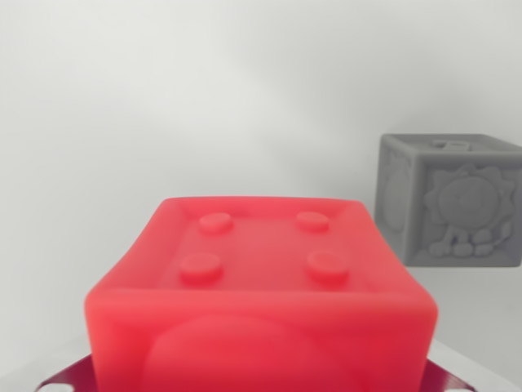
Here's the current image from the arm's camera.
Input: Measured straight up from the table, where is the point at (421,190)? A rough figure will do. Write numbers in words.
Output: fifty millimetres
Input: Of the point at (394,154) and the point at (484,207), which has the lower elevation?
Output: the point at (394,154)
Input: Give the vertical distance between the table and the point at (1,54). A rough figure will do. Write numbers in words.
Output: zero millimetres
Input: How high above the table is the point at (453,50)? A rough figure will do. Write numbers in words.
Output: zero millimetres
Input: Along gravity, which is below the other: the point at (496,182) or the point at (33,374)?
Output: the point at (496,182)
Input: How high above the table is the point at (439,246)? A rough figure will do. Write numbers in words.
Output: fifty millimetres
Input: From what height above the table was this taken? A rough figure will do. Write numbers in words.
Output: two hundred twenty-six millimetres
